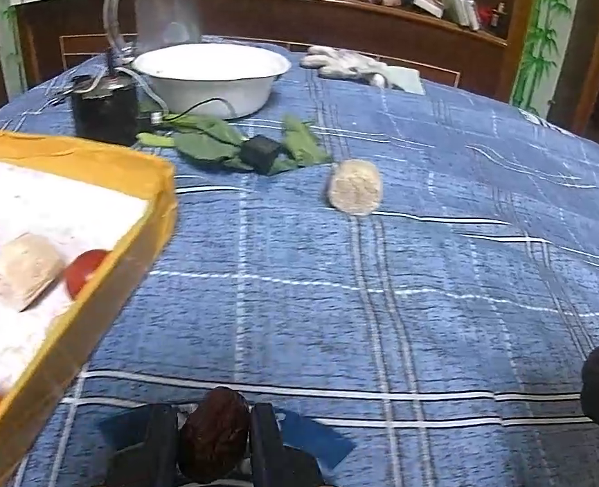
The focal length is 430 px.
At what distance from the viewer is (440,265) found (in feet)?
0.876

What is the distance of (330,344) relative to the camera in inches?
8.10

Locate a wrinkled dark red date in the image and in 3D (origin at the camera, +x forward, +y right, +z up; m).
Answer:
(215, 443), at (0.107, -0.022, -0.055)

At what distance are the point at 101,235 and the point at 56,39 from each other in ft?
3.239

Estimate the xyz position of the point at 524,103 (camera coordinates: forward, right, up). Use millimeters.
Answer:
(1068, 660, 414)

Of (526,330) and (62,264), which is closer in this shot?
(62,264)

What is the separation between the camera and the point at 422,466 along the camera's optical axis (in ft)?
0.530

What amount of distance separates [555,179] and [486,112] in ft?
0.510

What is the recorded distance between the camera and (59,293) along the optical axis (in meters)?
0.198

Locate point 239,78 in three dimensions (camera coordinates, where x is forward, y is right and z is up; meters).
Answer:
(0.347, -0.045, 0.142)

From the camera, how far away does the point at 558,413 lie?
7.62 inches

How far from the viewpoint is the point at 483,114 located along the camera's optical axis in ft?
1.764

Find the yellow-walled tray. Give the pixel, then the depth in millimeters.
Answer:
(106, 280), 169 millimeters

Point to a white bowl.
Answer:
(210, 76)

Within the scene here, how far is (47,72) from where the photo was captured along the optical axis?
963 mm

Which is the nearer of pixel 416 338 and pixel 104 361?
pixel 104 361

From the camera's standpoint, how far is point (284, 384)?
18.4 cm

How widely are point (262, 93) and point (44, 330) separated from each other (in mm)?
296

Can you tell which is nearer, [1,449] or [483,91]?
[1,449]

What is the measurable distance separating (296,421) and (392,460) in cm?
4.6
